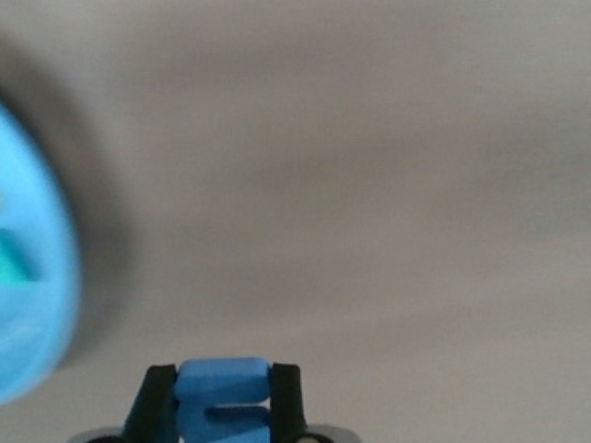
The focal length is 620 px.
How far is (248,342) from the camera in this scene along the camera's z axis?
29.1cm

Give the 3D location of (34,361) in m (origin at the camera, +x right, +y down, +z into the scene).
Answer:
(-0.123, 0.066, 0.289)

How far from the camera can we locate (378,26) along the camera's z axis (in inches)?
8.52

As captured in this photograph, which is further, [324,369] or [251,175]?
[324,369]

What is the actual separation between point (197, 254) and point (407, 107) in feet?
0.365

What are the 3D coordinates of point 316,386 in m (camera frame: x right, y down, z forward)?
(0.010, 0.077, 0.298)

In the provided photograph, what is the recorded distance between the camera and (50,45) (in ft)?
0.774

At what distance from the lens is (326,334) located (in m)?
0.283

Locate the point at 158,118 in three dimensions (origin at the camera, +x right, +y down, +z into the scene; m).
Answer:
(-0.056, -0.042, 0.245)

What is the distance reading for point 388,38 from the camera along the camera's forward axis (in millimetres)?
218

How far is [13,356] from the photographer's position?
29.8 centimetres

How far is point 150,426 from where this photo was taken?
0.134 m

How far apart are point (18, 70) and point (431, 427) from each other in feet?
0.801

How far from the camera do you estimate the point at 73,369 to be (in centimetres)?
31.6

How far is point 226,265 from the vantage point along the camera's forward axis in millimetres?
273

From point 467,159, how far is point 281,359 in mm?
127

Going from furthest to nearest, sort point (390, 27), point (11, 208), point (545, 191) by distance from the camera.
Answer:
1. point (11, 208)
2. point (545, 191)
3. point (390, 27)

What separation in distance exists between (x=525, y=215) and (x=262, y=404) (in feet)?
0.467

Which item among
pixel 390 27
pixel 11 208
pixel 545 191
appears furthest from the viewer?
pixel 11 208

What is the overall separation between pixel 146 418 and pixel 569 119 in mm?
176

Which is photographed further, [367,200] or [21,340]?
[21,340]

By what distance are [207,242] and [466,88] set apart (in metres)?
0.124

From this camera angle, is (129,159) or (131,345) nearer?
(129,159)
